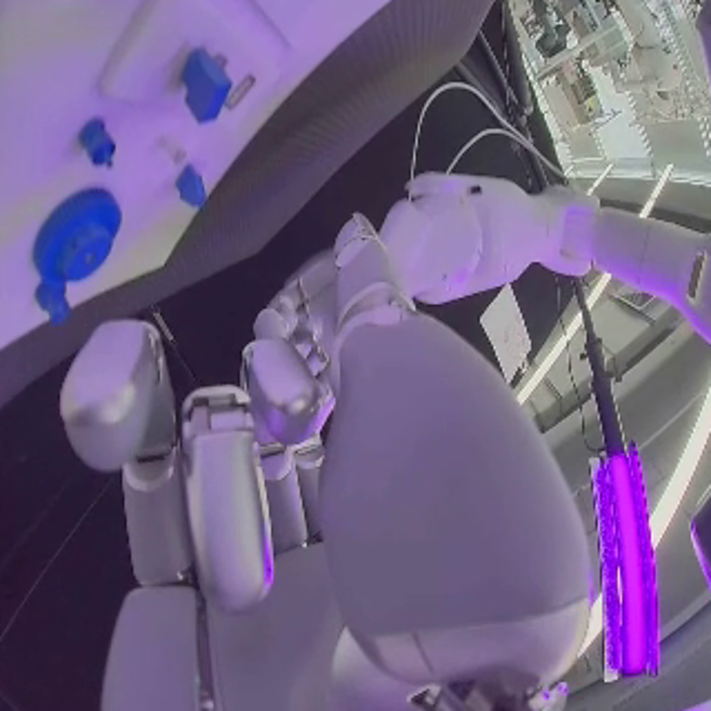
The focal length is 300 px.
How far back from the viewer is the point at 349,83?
11.48 inches

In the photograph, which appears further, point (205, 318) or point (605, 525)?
point (205, 318)

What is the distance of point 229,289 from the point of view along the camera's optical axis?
90.7 cm

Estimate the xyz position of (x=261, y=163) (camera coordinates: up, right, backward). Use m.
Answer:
(0.180, -0.110, -0.314)

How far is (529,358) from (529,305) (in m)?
0.200

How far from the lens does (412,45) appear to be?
0.958 feet

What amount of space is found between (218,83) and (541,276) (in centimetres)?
146.7

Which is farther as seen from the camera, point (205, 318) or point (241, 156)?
point (205, 318)

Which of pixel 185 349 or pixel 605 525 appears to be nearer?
pixel 605 525

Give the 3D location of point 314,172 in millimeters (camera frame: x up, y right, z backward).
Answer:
(278, -78, -525)

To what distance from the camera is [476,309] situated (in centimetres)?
115.7

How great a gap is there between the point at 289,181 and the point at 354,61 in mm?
239

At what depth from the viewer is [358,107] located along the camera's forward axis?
0.384 meters

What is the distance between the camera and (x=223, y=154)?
230 millimetres

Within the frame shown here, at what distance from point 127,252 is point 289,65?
186 mm

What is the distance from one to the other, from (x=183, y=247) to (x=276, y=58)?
23.2 cm

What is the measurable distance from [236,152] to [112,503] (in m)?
0.740

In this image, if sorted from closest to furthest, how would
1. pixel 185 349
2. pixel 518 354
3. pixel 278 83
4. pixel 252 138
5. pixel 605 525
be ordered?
pixel 278 83 < pixel 252 138 < pixel 605 525 < pixel 185 349 < pixel 518 354

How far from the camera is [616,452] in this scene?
49.0cm

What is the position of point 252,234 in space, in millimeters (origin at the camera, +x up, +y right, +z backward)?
(192, -204, -554)

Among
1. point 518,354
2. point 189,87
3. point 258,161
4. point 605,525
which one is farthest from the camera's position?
point 518,354

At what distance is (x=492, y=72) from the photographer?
1.812 ft

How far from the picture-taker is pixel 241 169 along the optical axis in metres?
0.288
